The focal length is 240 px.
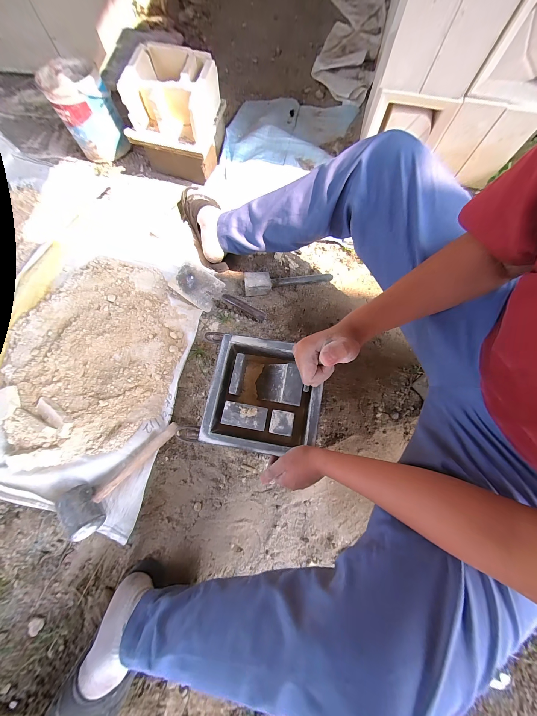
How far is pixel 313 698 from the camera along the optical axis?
0.859ft

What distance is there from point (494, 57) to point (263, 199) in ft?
2.052

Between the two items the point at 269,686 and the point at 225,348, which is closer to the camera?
the point at 269,686

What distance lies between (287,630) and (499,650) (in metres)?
0.239

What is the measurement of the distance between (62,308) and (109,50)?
102.0cm

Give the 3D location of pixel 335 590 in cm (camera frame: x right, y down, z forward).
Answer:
(8.9, 30.8, 31.4)

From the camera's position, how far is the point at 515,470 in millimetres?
323

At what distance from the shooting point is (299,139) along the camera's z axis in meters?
0.819

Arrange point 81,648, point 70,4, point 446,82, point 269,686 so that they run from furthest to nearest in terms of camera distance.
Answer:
point 70,4 → point 446,82 → point 81,648 → point 269,686

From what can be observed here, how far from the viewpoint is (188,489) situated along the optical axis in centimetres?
58.2

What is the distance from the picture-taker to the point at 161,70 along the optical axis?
26.69 inches

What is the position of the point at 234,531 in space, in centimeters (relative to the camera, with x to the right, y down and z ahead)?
(-8.1, 41.3, 56.2)

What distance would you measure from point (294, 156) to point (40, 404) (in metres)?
1.058

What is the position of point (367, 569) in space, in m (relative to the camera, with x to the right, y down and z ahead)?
(0.129, 0.277, 0.310)

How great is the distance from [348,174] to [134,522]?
0.861m

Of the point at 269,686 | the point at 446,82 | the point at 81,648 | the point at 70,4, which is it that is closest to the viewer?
the point at 269,686

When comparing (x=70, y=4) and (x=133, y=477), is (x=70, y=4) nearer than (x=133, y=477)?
No

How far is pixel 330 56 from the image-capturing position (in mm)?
929

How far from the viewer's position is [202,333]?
681 mm

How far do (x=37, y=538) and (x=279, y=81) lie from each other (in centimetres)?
160.0

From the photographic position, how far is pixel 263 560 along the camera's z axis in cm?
54.5

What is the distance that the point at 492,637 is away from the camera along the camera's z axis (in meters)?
0.264

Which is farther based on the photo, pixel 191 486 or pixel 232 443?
pixel 191 486
